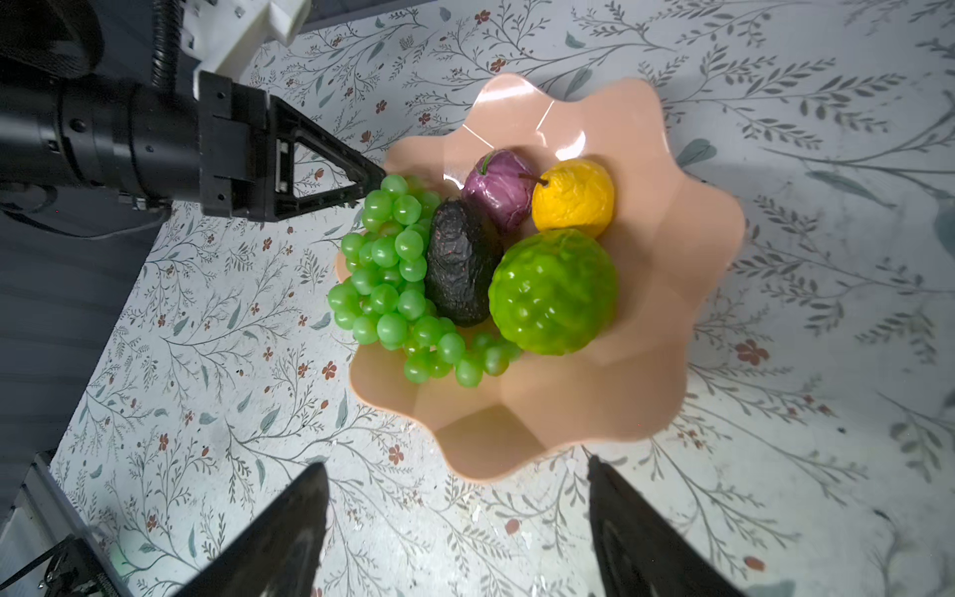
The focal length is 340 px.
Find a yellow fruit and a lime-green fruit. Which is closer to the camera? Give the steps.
Yellow fruit: pixel (575, 200), depth: about 20.2 cm
Lime-green fruit: pixel (552, 293), depth: about 17.1 cm
Comparison: 17.1 < 20.2
Closer: lime-green fruit
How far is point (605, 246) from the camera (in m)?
0.23
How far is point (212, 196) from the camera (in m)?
0.18
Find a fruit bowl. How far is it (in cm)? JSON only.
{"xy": [605, 392], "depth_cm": 18.5}
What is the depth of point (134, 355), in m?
0.47
